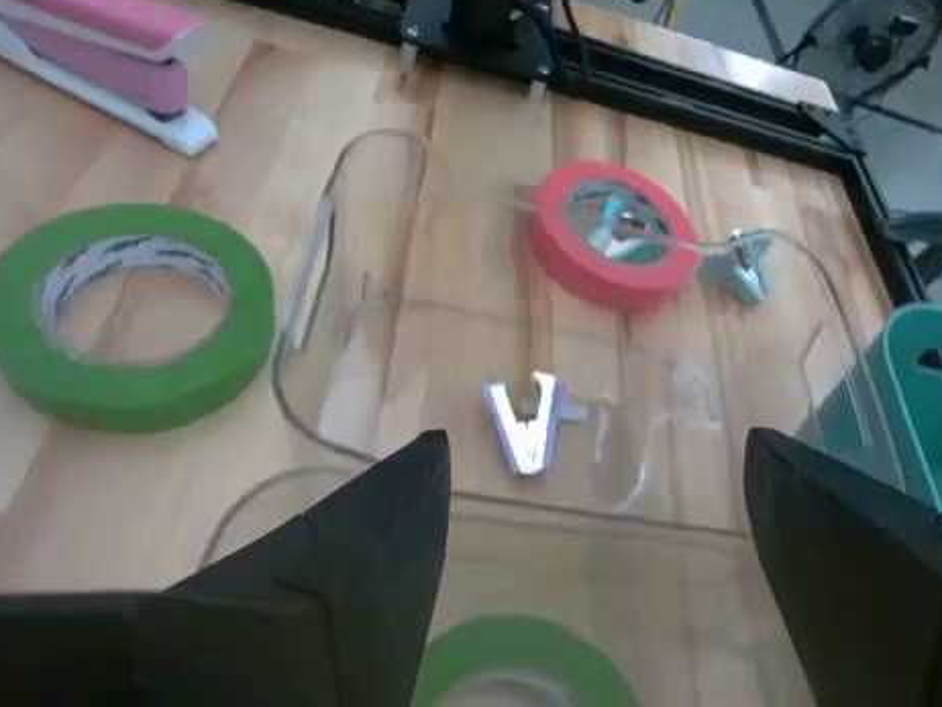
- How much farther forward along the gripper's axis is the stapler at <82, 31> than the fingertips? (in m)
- Roughly 0.300m ahead of the tips.
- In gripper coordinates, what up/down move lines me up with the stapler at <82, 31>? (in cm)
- Move the gripper 9.0cm up.
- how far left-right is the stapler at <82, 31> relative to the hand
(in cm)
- My estimate is 26.4cm to the left.
